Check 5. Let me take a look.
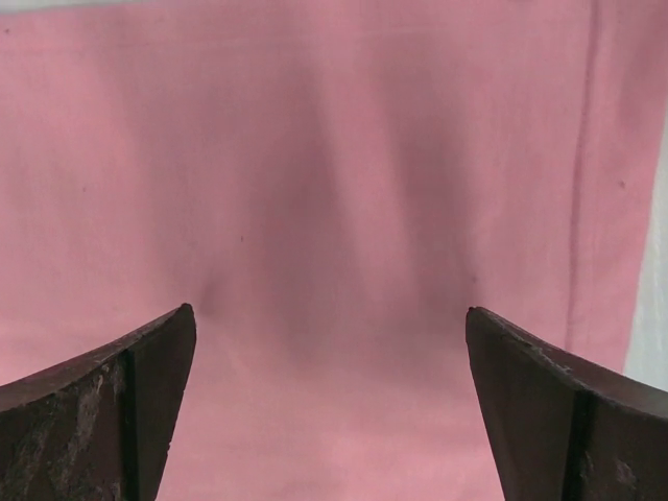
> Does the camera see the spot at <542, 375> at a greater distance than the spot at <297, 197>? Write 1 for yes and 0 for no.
0
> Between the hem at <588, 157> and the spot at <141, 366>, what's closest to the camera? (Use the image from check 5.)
Closer: the spot at <141, 366>
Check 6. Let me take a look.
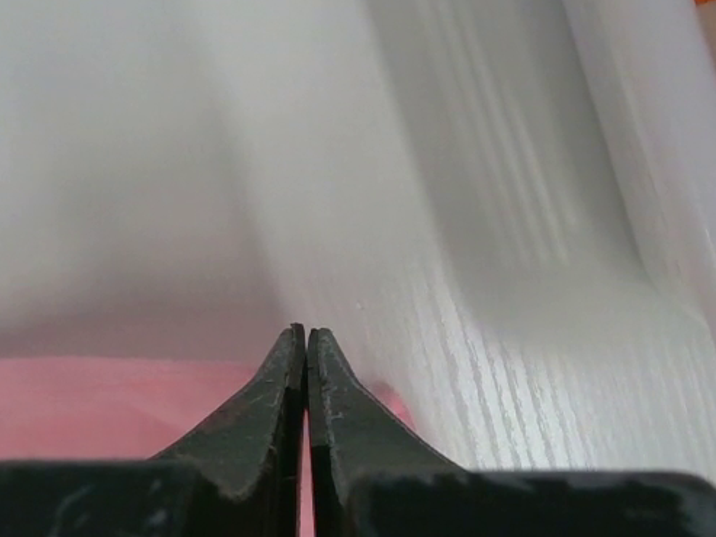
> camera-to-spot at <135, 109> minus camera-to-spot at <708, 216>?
Just about 0.099 m.
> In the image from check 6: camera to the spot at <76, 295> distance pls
0.202 m from the camera.
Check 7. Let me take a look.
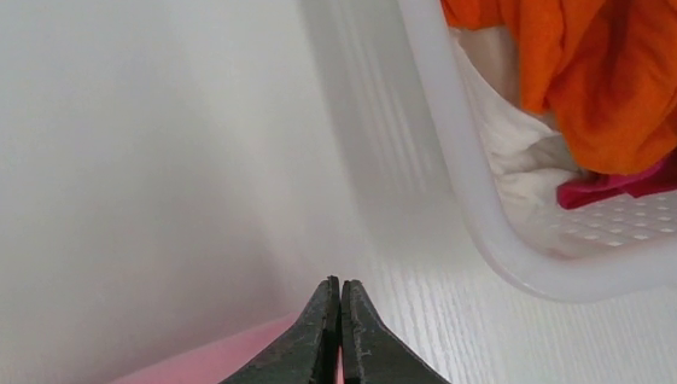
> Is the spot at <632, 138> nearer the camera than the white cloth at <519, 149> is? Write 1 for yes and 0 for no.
1
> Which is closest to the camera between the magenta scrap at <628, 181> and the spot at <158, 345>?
Going with the magenta scrap at <628, 181>.
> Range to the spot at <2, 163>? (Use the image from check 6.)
The camera is 0.201 m from the spot at <2, 163>.
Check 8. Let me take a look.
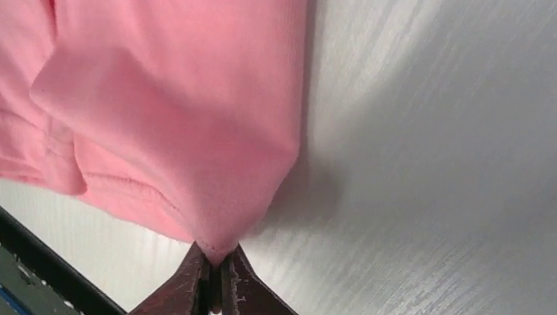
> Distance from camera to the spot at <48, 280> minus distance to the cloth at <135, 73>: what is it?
Just about 0.125 m.
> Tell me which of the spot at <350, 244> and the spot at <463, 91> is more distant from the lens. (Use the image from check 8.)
the spot at <350, 244>
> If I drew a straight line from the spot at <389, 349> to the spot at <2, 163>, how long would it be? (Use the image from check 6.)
roughly 0.143 m
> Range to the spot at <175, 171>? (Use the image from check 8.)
Estimated at 0.131 m.
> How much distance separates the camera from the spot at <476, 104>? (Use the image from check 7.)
0.212 m or so.
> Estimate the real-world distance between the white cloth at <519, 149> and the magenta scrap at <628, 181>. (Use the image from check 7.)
That's roughly 0.048 m.
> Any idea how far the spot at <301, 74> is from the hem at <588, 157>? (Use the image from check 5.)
roughly 0.093 m
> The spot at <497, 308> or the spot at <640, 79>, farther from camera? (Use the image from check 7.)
The spot at <497, 308>, by depth.
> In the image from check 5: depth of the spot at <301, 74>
Its depth is about 0.138 m.
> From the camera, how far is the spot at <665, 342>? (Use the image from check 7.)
Depth: 0.269 m.
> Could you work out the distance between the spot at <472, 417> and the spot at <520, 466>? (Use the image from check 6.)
~0.022 m
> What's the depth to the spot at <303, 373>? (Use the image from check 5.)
Close to 0.163 m.
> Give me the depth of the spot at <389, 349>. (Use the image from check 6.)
It's 0.206 m away.
